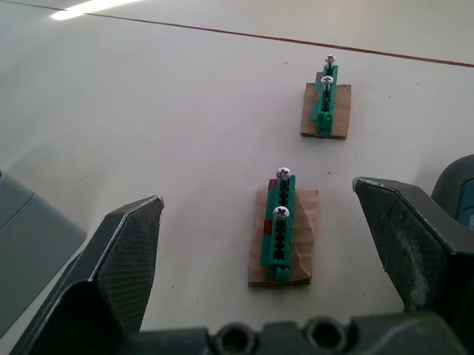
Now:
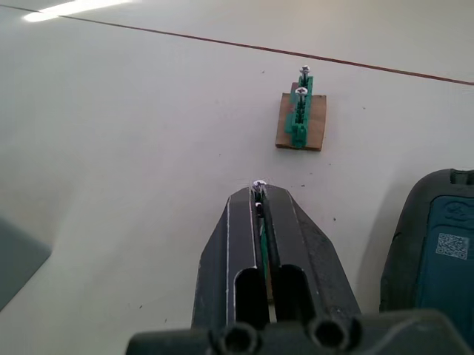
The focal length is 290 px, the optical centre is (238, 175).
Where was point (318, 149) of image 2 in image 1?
[344, 137]
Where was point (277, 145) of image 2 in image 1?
[302, 134]
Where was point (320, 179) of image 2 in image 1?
[346, 166]
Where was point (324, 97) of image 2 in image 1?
[349, 86]
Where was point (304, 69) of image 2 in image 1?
[330, 58]
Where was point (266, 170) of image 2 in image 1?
[291, 159]
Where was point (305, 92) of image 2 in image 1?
[331, 80]
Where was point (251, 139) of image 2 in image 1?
[276, 128]
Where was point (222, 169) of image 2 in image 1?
[248, 158]
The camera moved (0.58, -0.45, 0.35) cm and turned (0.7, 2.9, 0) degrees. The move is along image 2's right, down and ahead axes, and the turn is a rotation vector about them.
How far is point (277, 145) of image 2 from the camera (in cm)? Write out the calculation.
In image 1: (302, 134)
Lens distortion: small
With the camera's turn undone = (302, 134) rotated by (-0.7, -2.9, 0) degrees = (287, 138)
Disparity in x = 287 - 277 = 10 px
Pixels from centre = 287 - 238 = 49 px
Depth = (focal length * move right - pixels from centre * move ahead) / disparity = (290 * 0.58 - 49 * 0.35) / 10 = (168.2 - 17.15) / 10 = 151.05 / 10 = 15.1 cm
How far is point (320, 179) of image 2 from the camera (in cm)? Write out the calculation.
In image 1: (346, 166)
Lens distortion: small
With the camera's turn undone = (346, 166) rotated by (-0.7, -2.9, 0) degrees = (330, 170)
Disparity in x = 330 - 320 = 10 px
Pixels from centre = 330 - 238 = 92 px
Depth = (focal length * move right - pixels from centre * move ahead) / disparity = (290 * 0.58 - 92 * 0.35) / 10 = (168.2 - 32.2) / 10 = 136 / 10 = 13.6 cm
